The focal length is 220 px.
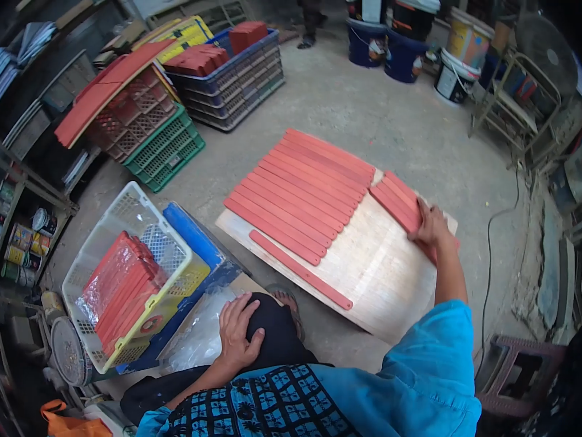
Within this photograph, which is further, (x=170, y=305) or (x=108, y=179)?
(x=108, y=179)

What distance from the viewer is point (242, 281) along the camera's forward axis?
2.350ft

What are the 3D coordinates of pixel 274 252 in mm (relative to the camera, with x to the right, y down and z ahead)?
(-41, 82, 544)

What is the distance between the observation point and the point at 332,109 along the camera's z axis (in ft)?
3.804

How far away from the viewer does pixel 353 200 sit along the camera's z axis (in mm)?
573

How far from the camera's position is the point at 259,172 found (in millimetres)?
629

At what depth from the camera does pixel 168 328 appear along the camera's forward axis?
0.537 metres

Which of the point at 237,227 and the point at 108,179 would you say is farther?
the point at 108,179

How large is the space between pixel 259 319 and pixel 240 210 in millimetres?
304

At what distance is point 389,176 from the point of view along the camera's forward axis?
0.601 meters

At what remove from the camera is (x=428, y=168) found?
3.176 ft

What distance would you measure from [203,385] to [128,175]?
1498 mm

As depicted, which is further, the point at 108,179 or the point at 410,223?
the point at 108,179

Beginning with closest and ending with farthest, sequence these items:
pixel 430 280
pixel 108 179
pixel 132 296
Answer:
1. pixel 132 296
2. pixel 430 280
3. pixel 108 179

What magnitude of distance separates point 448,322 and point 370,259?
0.282 metres

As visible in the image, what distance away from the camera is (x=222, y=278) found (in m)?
0.650

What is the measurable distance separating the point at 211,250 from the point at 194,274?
0.279 feet

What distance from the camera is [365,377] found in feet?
0.719

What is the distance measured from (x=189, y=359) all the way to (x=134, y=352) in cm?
20.1

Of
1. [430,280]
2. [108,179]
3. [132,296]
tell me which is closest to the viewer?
[132,296]

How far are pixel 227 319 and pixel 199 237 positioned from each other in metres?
0.321

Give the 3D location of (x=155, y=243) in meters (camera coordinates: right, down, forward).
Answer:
(-0.432, 0.079, 0.618)

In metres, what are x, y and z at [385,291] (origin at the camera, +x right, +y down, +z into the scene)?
(0.233, 0.175, 0.489)
